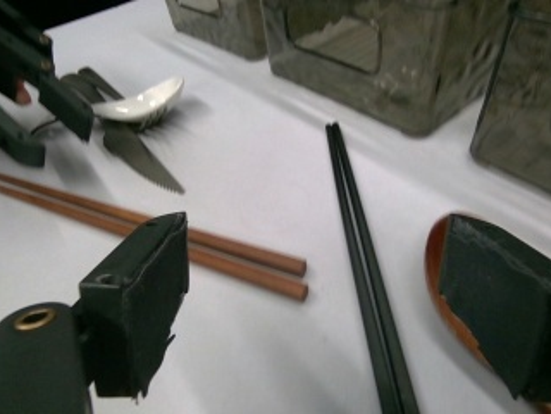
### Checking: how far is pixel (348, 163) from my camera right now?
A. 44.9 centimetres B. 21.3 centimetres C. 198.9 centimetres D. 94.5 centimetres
B

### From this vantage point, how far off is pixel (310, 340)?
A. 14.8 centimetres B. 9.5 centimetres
A

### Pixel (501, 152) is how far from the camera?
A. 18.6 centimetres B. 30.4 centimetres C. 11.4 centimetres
A

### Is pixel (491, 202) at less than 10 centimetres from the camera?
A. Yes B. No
B

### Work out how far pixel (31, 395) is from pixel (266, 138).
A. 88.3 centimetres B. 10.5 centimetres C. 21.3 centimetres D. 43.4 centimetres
C

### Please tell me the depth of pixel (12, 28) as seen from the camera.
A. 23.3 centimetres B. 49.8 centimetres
A

